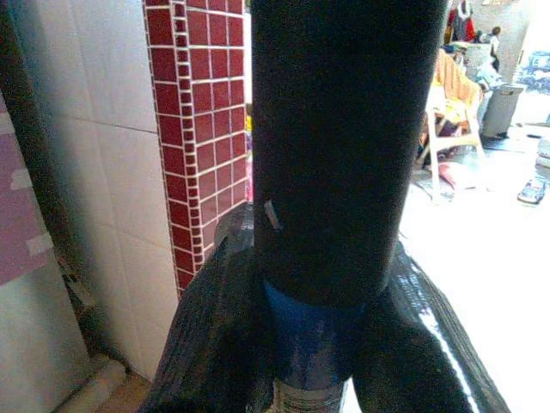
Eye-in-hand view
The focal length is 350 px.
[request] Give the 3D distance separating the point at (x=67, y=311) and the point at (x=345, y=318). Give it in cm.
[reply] 93.5 cm
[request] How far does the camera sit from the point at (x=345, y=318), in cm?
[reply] 6.1 cm
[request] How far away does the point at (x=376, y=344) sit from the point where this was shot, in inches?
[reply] 2.4 in
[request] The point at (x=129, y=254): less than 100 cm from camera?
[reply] yes
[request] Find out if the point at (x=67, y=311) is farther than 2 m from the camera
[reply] no
